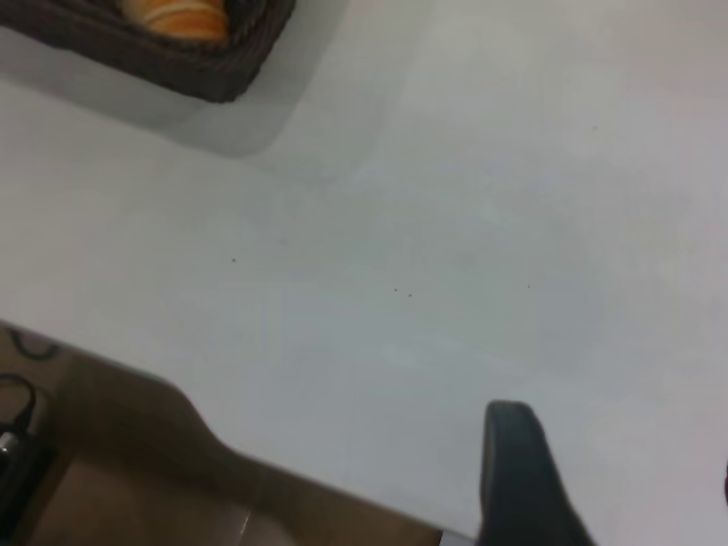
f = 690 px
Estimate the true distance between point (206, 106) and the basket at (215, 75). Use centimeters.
8 centimeters

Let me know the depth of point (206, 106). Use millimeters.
491 millimeters

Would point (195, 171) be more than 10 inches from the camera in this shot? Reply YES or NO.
YES

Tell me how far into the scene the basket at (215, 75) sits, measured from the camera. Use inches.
16 inches

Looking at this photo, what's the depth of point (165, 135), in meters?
0.48 meters

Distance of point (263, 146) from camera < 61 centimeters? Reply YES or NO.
YES

